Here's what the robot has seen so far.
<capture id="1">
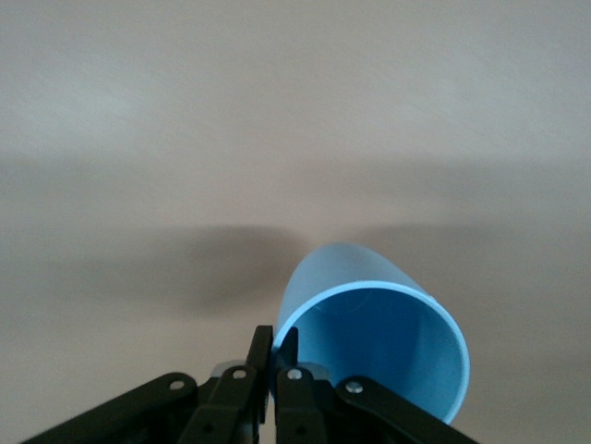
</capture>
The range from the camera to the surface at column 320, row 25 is 26.4 centimeters.
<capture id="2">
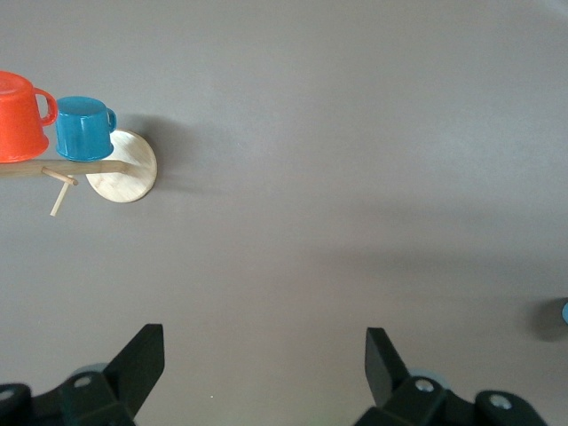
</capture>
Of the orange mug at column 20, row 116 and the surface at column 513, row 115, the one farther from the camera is the surface at column 513, row 115.
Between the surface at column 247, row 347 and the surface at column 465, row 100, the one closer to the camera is the surface at column 465, row 100.
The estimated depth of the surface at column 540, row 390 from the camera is 65.5 centimeters.
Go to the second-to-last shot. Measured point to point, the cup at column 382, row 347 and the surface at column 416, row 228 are 14.0 centimeters apart.
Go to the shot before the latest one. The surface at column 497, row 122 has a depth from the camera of 29.1 centimeters.
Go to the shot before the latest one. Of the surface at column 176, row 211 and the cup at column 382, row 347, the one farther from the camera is the surface at column 176, row 211.
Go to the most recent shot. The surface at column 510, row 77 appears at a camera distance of 57.1 centimeters.
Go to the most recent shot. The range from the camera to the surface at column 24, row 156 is 35.3 centimeters.
